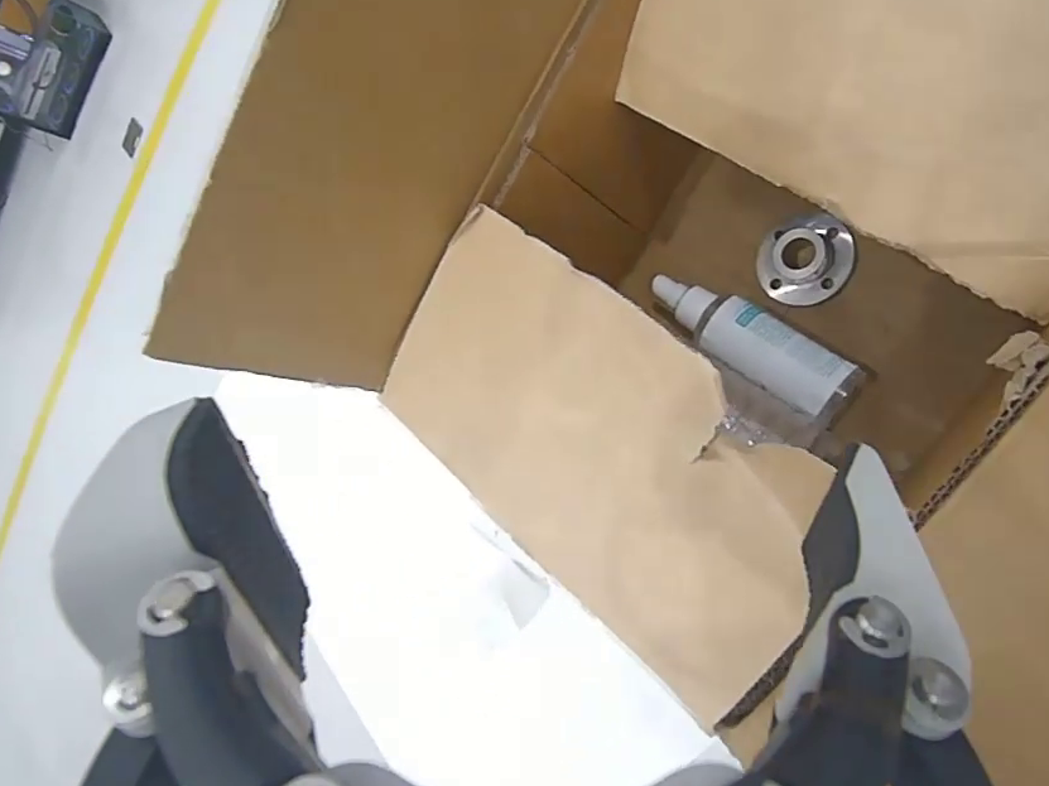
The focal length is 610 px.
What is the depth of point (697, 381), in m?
0.235
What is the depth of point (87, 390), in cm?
217.6
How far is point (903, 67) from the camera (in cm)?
22.2
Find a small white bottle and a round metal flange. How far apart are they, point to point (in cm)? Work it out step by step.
Small white bottle: at (763, 348), depth: about 34.7 cm
Round metal flange: at (804, 259), depth: about 36.8 cm
Offset in the image plane: about 6.7 cm
Depth offset = 36.8 - 34.7 = 2.1 cm
Distance = sqrt(offset in the image plane^2 + depth offset^2) = sqrt(6.7^2 + 2.1^2) = 7.0 cm
